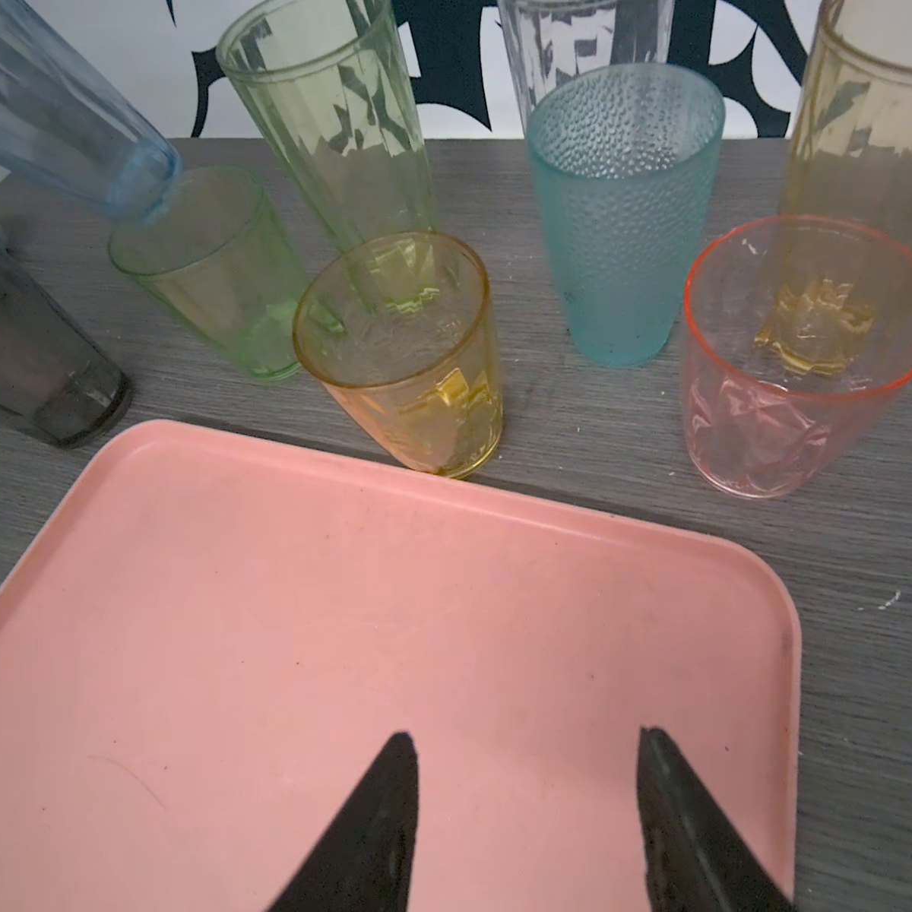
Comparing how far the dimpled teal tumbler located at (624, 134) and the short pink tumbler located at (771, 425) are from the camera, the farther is the dimpled teal tumbler.
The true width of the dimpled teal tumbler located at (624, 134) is 7.0 centimetres.
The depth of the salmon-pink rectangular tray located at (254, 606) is 25.1 centimetres.
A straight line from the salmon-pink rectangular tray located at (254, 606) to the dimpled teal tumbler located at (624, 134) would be 27.6 centimetres long.
